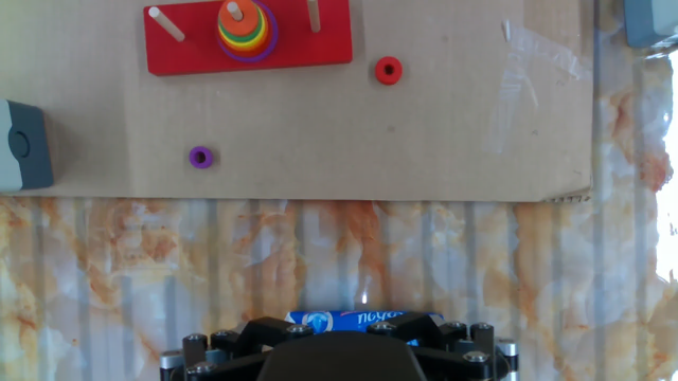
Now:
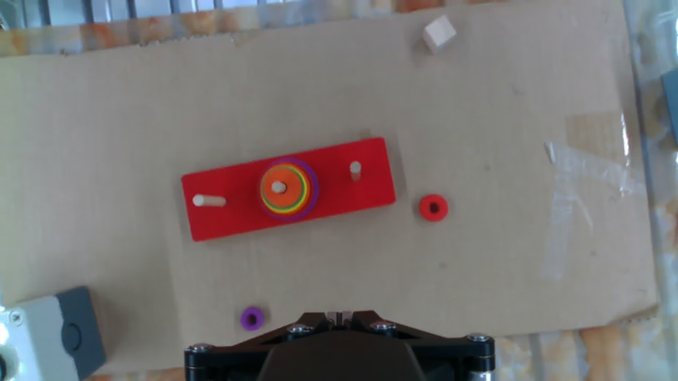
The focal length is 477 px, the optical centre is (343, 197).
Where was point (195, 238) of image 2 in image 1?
[151, 70]
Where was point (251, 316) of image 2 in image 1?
[200, 154]
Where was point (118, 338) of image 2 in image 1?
[67, 163]
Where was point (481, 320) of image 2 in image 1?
[421, 184]
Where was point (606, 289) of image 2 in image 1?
[542, 168]
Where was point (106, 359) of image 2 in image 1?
[54, 181]
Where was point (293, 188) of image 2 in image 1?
[250, 17]
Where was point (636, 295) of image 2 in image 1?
[570, 177]
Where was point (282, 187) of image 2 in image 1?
[237, 11]
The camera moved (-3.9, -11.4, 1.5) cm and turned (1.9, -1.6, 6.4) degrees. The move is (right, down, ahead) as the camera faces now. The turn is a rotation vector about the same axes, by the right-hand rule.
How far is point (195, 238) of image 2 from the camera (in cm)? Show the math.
Match in image 1: (151, 70)
Lens distortion: small
Without the rotation = (151, 70) rotated by (-1.9, 1.6, -6.4) degrees = (156, 109)
Disparity in y = 109 − 238 = -129 px
Pixels from centre = 109 − 197 = -88 px
Depth = (focal length × move down − pixels from centre × move ahead) ÷ disparity = (477 × (-11.4) − (-88) × 1.5) ÷ (-129) = (-5437.8 − (-132)) ÷ (-129) = -5305.8 ÷ (-129) = 41.1 cm
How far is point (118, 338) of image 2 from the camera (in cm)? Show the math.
Match in image 1: (67, 163)
Lens distortion: small
Without the rotation = (67, 163) rotated by (-1.9, 1.6, -6.4) degrees = (84, 209)
Disparity in y = 209 − 338 = -129 px
Pixels from centre = 209 − 197 = 12 px
Depth = (focal length × move down − pixels from centre × move ahead) ÷ disparity = (477 × (-11.4) − 12 × 1.5) ÷ (-129) = (-5437.8 − 18) ÷ (-129) = -5455.8 ÷ (-129) = 42.3 cm
